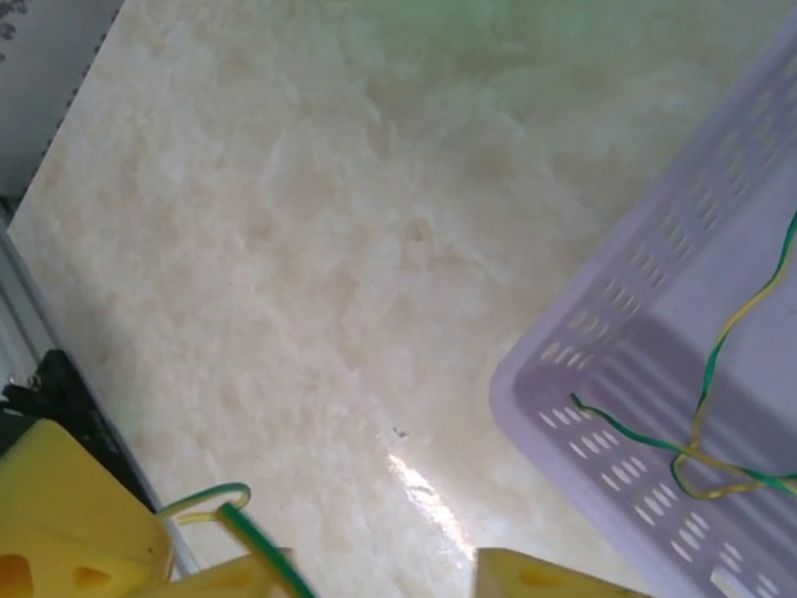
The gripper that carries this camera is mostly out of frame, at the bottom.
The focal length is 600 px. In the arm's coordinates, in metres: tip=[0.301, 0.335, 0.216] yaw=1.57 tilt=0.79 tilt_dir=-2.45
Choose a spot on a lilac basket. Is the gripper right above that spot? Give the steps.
Lilac basket: pixel (765, 559)
Going straight down, the gripper lands at: (586, 501)
Offset right in the picture: about 0.048 m
Offset up in the picture: about -0.028 m
Picture right, in the arm's axes = (cos(yaw), sin(yaw)) = (cos(1.57), sin(1.57)) = (0.001, 1.000)
Picture up, in the arm's axes = (-sin(yaw), cos(yaw)) = (-1.000, 0.001)
Move = offset right * picture right + offset up * picture up = 0.048 * (0.001, 1.000) + (-0.028) * (-1.000, 0.001) = (0.028, 0.048) m
Goal = tip + move = (0.301, 0.335) + (0.028, 0.048) = (0.329, 0.383) m
Length of the move = sqrt(0.028^2 + 0.048^2) = 0.056 m
Lined up (within 0.02 m)? 0.056 >= 0.02, so no
